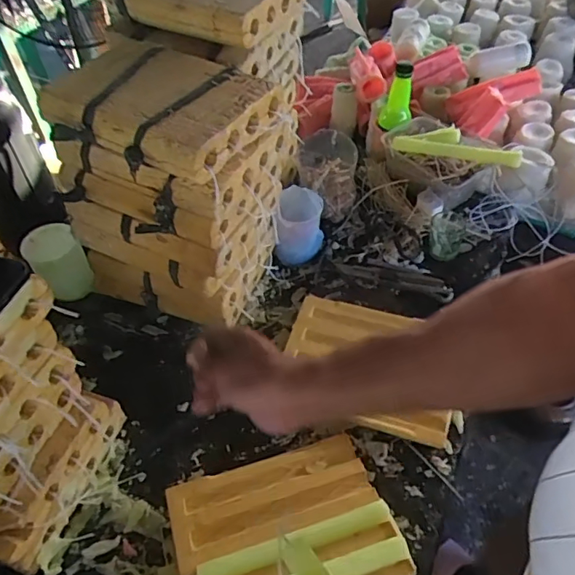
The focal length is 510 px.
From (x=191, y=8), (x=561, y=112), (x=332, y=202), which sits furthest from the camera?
(x=561, y=112)

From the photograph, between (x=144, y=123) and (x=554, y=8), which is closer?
(x=144, y=123)

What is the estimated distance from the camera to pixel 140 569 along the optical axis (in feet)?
1.773

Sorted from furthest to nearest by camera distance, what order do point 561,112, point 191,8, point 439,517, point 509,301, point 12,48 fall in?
point 12,48 > point 561,112 > point 191,8 > point 439,517 > point 509,301

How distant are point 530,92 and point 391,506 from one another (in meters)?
0.768

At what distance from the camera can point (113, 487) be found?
59.2cm

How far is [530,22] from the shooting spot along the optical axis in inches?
48.39

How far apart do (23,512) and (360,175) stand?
71.6cm

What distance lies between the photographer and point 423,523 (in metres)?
0.557

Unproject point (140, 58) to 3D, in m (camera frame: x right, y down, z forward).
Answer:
(-0.171, -0.265, 0.596)

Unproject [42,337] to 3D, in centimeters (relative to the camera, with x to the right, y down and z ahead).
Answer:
(-22.3, 4.5, 46.8)

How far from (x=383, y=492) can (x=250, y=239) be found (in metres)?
0.344

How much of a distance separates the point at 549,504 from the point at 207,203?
38.7 centimetres

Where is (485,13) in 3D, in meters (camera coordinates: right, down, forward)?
(0.480, -0.664, 1.245)

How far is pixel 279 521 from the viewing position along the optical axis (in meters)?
0.537

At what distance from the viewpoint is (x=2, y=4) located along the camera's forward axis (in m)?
2.211

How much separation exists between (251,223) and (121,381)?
0.278 meters

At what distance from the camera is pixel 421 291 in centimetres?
74.7

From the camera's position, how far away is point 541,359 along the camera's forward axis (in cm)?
37.8

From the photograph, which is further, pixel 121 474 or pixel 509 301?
pixel 121 474

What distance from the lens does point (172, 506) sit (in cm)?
55.6

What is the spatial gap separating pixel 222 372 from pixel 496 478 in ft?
3.861

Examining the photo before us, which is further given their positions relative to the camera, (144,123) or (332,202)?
(332,202)
